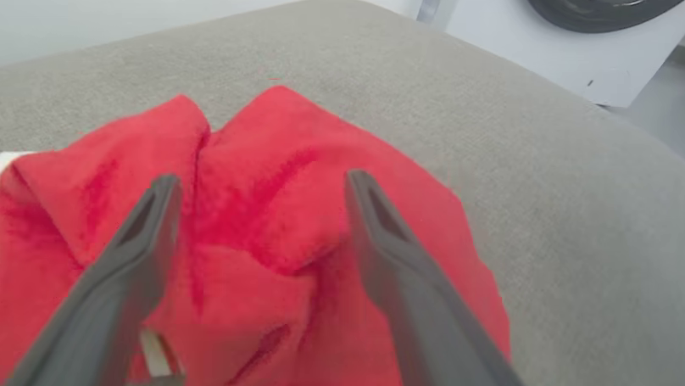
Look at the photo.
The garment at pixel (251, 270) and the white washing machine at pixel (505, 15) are 984 millimetres apart.
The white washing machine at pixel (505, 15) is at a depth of 934 millimetres.
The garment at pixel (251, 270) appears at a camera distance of 127 millimetres.
